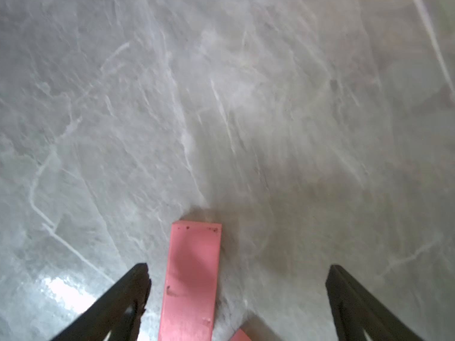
To center the pink block @ (192, 280) on the tool axis, the gripper moves 1.0 in to the left and 0.7 in down.
The picture puts the pink block @ (192, 280) at a depth of 4.4 in.
